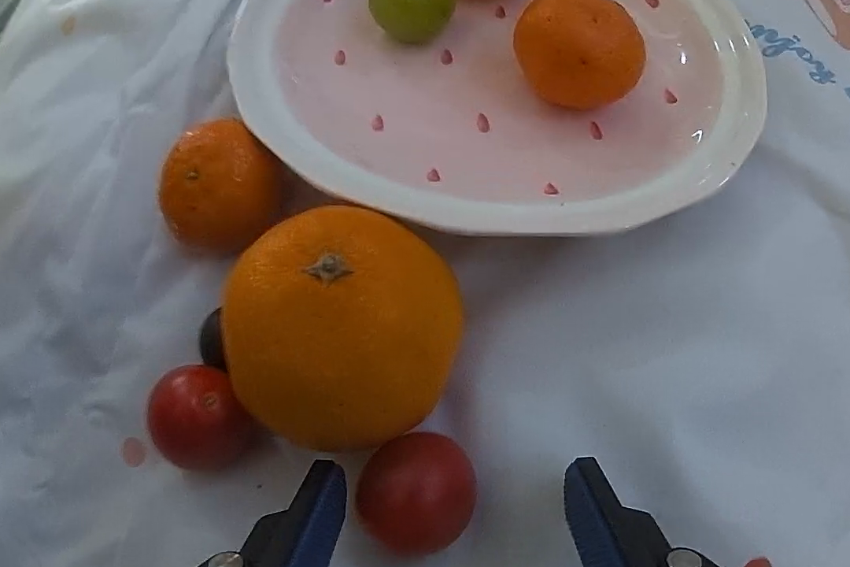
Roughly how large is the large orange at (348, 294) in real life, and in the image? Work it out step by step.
True span: about 5.9 cm
Edge pixels: (296, 444), (378, 213)
Apparent span = sqrt((378 - 296)^2 + (444 - 213)^2) = 245 px
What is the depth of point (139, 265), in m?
0.143
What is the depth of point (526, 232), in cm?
11.7
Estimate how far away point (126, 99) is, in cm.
14.6
